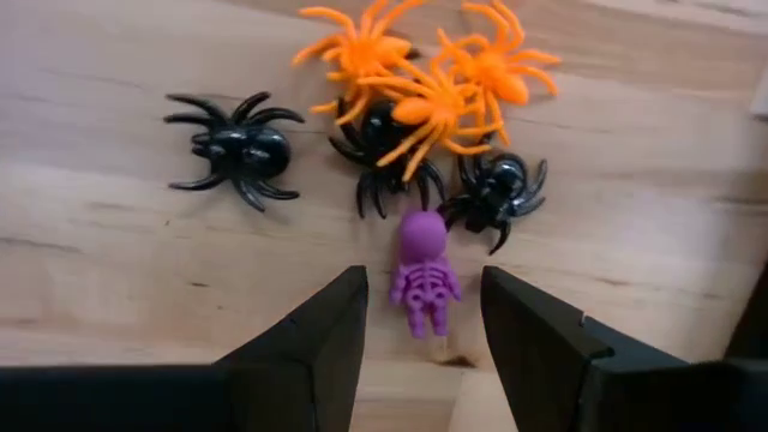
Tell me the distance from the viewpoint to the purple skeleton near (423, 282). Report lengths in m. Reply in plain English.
Roughly 0.098 meters from the viewpoint.
